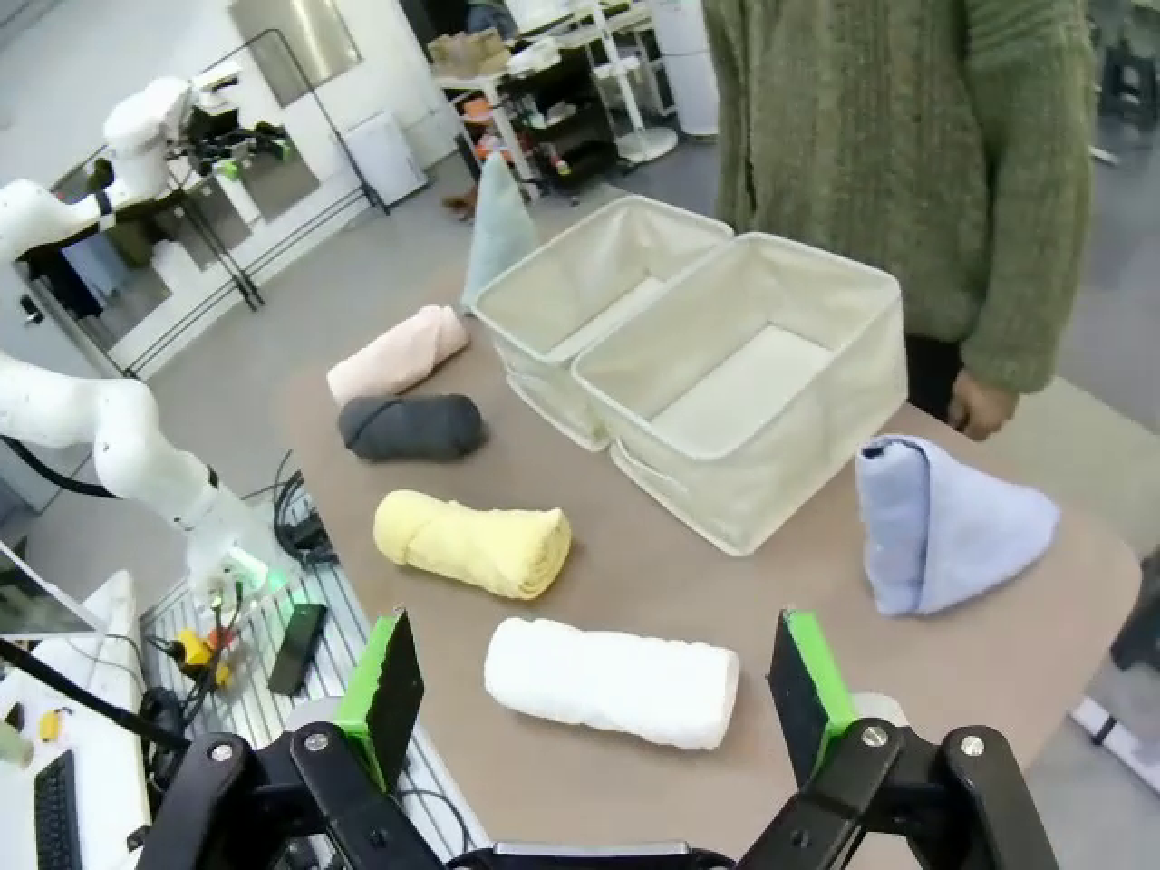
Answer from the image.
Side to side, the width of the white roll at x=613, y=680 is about 8 cm.
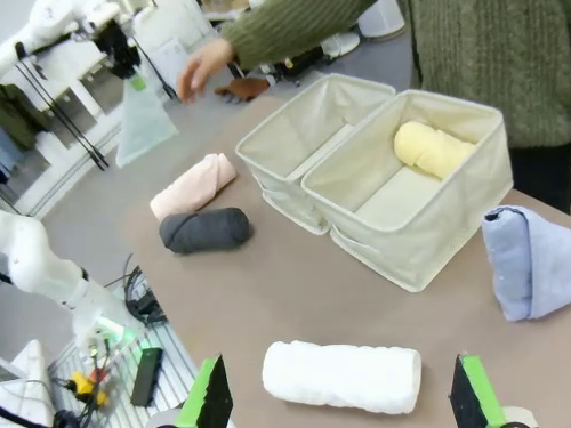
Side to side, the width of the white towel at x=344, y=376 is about 8 cm.
